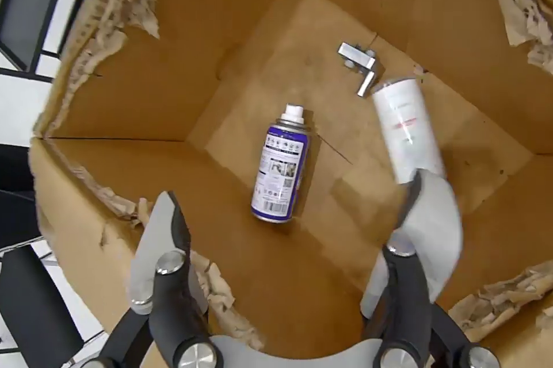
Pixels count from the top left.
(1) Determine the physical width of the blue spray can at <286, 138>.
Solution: The blue spray can at <286, 138>: about 43 millimeters.
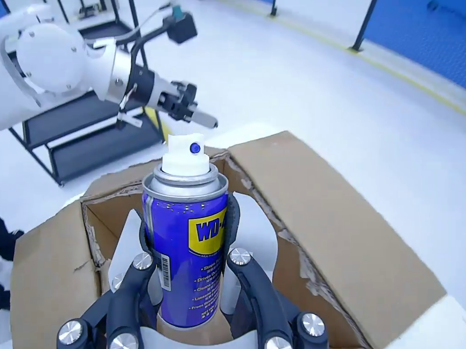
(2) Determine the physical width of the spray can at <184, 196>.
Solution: The spray can at <184, 196>: about 40 millimeters.
